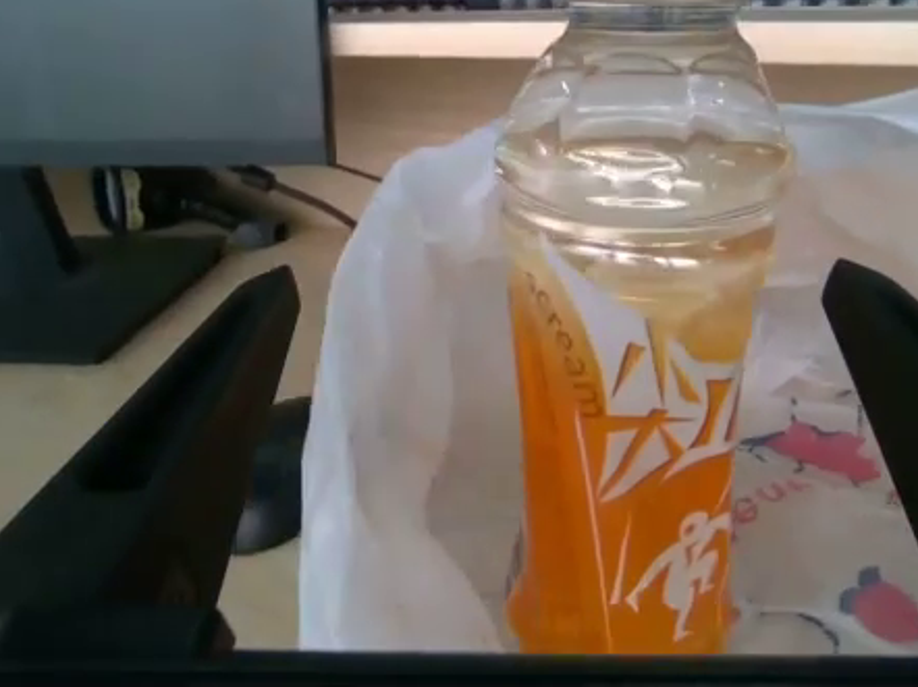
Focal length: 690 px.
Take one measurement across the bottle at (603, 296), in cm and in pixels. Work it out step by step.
Actual size ≈ 5.2 cm
Edge pixels: (509, 296), (754, 296)
Size in the image = 754 − 509 = 245 px
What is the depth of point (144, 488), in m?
0.074
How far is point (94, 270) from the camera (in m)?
0.501
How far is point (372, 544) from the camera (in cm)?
15.6
